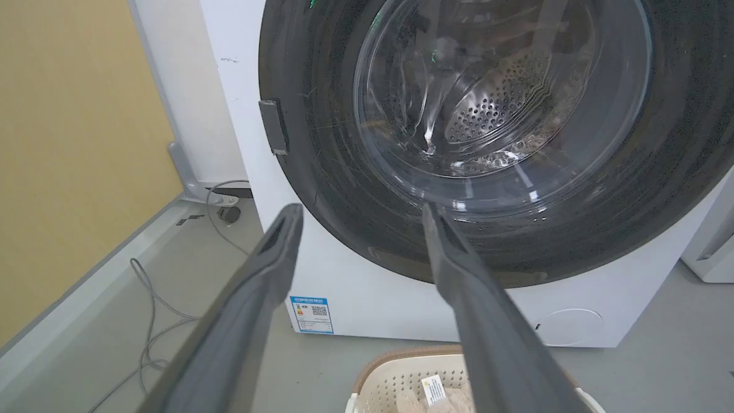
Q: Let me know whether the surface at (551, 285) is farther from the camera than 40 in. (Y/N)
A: N
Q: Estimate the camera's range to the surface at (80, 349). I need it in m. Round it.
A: ~0.65 m
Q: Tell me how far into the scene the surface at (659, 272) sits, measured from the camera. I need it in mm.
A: ~429 mm
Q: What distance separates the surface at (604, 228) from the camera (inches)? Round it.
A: ~14 in
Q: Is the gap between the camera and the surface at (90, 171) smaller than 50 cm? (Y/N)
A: N
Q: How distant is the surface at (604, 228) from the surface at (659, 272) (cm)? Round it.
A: ~18 cm
